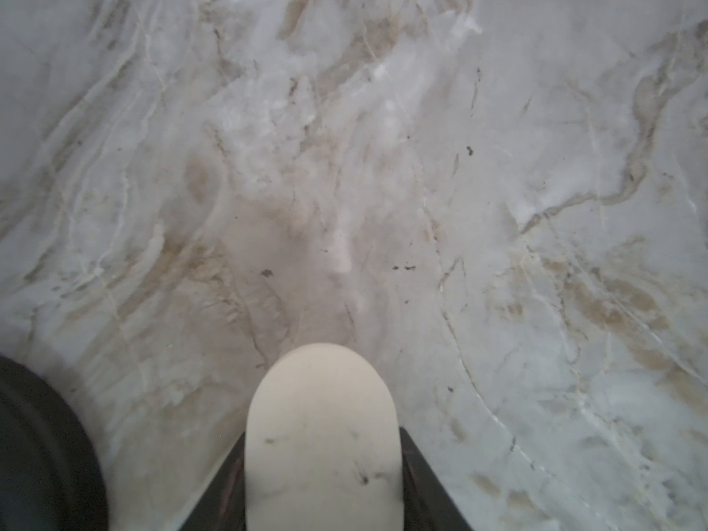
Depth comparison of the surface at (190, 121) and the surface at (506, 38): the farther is the surface at (506, 38).
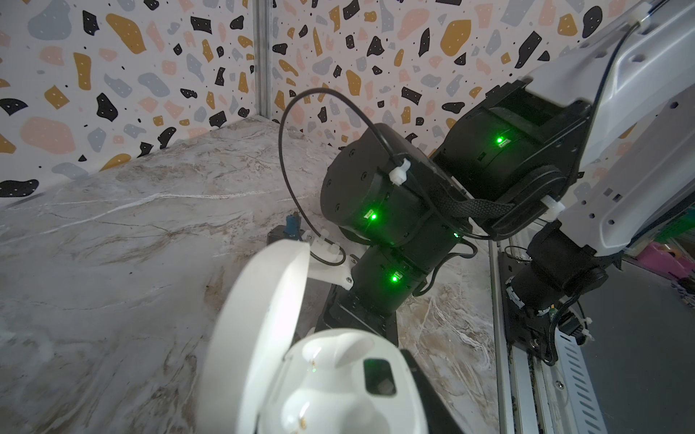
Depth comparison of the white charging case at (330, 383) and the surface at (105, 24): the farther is the surface at (105, 24).
